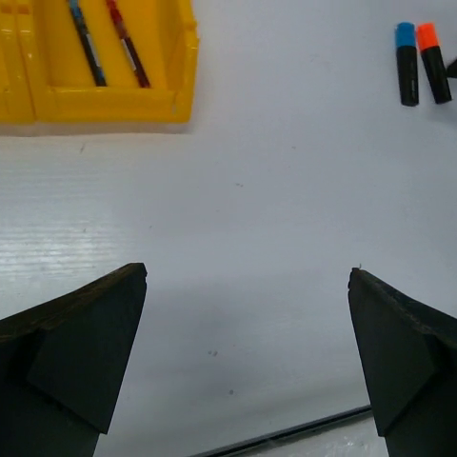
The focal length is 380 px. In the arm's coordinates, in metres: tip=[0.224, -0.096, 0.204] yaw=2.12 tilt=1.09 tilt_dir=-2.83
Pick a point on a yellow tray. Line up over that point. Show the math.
Yellow tray: pixel (161, 26)
Going straight down, the gripper lands at: (164, 282)
Gap right in the picture ≈ -0.017 m
Gap up in the picture ≈ 0.233 m
Picture right, in the arm's axes = (cos(yaw), sin(yaw)) = (cos(2.12), sin(2.12)) = (-0.522, 0.853)
Picture up, in the arm's axes = (-sin(yaw), cos(yaw)) = (-0.853, -0.522)
Move = gap right × picture right + gap up × picture up = -0.017 × (-0.522, 0.853) + 0.233 × (-0.853, -0.522) = (-0.190, -0.136) m
Target = tip + move = (0.224, -0.096) + (-0.190, -0.136) = (0.034, -0.232) m
Length of the move = √((-0.190)² + (-0.136)²) = 0.234 m
Lined up already (within 0.02 m)? 0.234 ≥ 0.02, so no
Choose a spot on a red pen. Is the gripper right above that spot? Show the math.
Red pen: pixel (117, 18)
Going straight down, the gripper lands at: (164, 282)
Gap right in the picture ≈ -0.054 m
Gap up in the picture ≈ 0.235 m
Picture right, in the arm's axes = (cos(yaw), sin(yaw)) = (cos(2.12), sin(2.12)) = (-0.522, 0.853)
Picture up, in the arm's axes = (-sin(yaw), cos(yaw)) = (-0.853, -0.522)
Move = gap right × picture right + gap up × picture up = -0.054 × (-0.522, 0.853) + 0.235 × (-0.853, -0.522) = (-0.172, -0.169) m
Target = tip + move = (0.224, -0.096) + (-0.172, -0.169) = (0.052, -0.265) m
Length of the move = √((-0.172)² + (-0.169)²) = 0.241 m
Lined up (within 0.02 m)? 0.241 ≥ 0.02, so no
